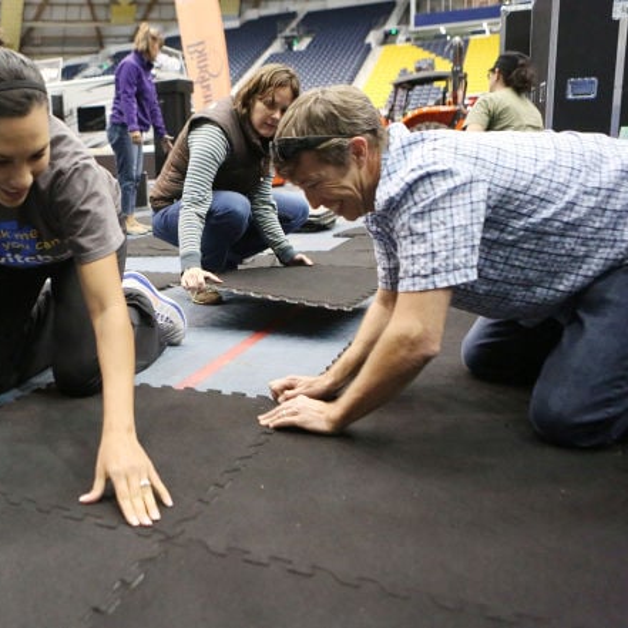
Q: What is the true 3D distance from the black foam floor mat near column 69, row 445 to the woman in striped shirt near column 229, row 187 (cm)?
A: Best guess: 140 cm.
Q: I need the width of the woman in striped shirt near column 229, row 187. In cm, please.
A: Somewhere near 50 cm.
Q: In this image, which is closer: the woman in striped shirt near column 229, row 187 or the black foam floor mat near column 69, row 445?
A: the black foam floor mat
